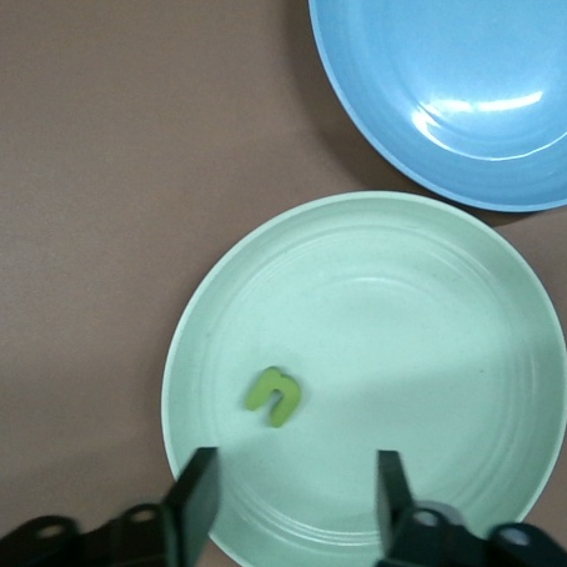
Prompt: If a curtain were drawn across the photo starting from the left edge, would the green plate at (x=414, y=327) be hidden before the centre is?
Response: No

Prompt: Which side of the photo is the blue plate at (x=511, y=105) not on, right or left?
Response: Left

